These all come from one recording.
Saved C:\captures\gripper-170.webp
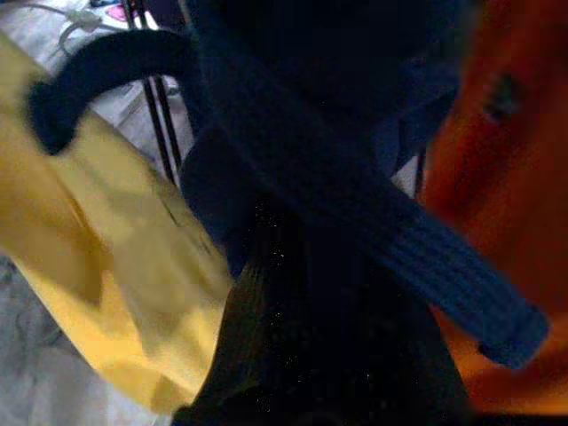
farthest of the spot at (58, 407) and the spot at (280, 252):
The spot at (58, 407)
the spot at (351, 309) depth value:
6 centimetres
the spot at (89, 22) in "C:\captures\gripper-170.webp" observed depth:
111 centimetres
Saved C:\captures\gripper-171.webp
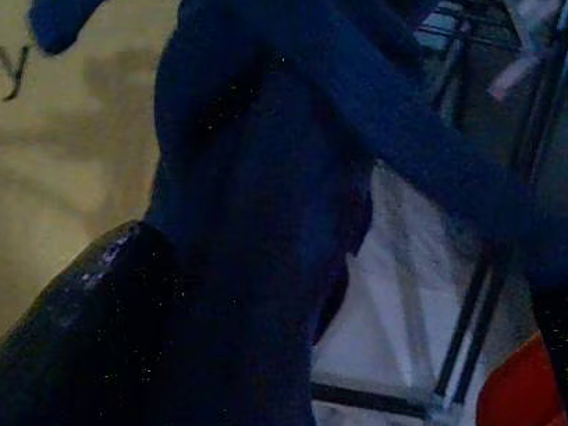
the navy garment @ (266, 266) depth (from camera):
10 centimetres
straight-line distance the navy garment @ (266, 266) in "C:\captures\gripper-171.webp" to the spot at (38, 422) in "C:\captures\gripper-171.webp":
4 centimetres
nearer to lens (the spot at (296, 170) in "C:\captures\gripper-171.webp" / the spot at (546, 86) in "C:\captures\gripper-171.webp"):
The spot at (296, 170) in "C:\captures\gripper-171.webp"
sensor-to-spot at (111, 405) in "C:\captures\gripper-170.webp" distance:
70 centimetres
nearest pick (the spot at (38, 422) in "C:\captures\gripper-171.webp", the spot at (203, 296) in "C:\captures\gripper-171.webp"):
The spot at (38, 422) in "C:\captures\gripper-171.webp"
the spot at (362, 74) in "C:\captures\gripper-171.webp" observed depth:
9 centimetres
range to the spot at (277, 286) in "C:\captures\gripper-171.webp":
10 centimetres
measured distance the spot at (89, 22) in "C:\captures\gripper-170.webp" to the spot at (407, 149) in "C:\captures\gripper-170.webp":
133 centimetres
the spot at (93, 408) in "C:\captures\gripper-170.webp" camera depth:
70 centimetres
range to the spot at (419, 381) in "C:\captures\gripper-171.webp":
83 centimetres
